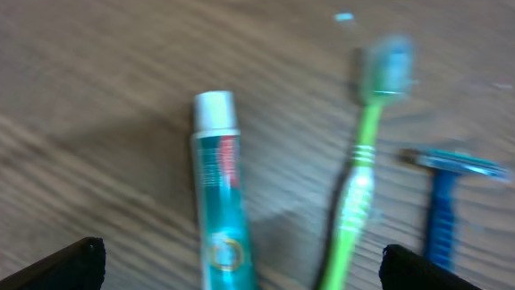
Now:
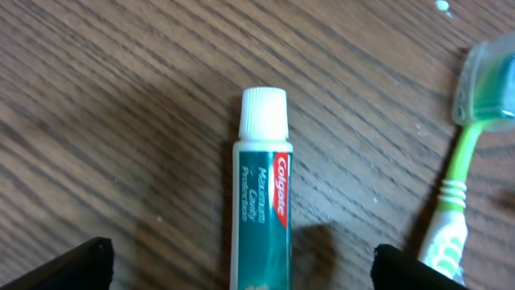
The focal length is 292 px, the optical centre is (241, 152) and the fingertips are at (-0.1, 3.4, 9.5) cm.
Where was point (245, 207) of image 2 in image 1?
[205, 177]
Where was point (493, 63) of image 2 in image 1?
[377, 57]
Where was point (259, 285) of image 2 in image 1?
[220, 230]
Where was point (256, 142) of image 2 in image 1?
[208, 131]
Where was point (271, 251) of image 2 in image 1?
[227, 205]
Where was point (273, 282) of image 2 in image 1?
[230, 226]
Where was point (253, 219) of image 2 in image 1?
[211, 185]
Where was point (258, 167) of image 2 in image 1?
[211, 148]
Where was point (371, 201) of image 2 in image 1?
[305, 168]
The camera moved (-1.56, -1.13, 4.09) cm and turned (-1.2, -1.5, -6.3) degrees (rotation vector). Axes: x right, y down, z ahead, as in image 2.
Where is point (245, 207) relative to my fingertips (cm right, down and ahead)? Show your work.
Same point in image 1: (205, 177)
Lens distortion: small
Corrected for the turn = (205, 177) rotated by (1.2, 1.5, 6.3) degrees = (211, 167)
Parallax in y = 167 − 207 = -40 px
Pixels from centre = 167 − 152 = 15 px
Depth = (focal length × move down − pixels from centre × move ahead) ÷ parallax = (292 × (-1.13) − 15 × 4.09) ÷ (-40) = (-329.96 − 61.35) ÷ (-40) = -391.31 ÷ (-40) = 9.8 cm
Right of the camera = (x − centre x) × depth ÷ focal length = (245 − 241) × 9.8 ÷ 292 = 0.1 cm
Down from the camera = (y − centre y) × depth ÷ focal length = (207 − 152) × 9.8 ÷ 292 = 1.8 cm
From the fingertips = (right, down, depth) − fingertips = (0.1, 1.8, 9.8) − (-0.1, 3.4, 9.5) = (0.2, -1.6, 0.3) cm
Between the fingers? maybe
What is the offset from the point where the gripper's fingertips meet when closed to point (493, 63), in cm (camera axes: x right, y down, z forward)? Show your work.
Same point in image 1: (377, 57)
Lens distortion: small
Corrected for the turn = (377, 57) rotated by (1.2, 1.5, 6.3) degrees = (398, 65)
Parallax in x = 398 − 493 = -95 px
Pixels from centre = 398 − 241 = 157 px
Depth = (focal length × move right − pixels from centre × move ahead) ÷ parallax = (292 × (-1.56) − 157 × 4.09) ÷ (-95) = (-455.52 − 642.13) ÷ (-95) = -1097.65 ÷ (-95) = 11.6 cm
Right of the camera ≈ 10.2 cm
Down from the camera ≈ -3.6 cm
From the fingertips = (right, down, depth) − fingertips = (10.2, -3.6, 11.6) − (-0.1, 3.4, 9.5) = (10.3, -7.0, 2.1) cm
Between the fingers? no
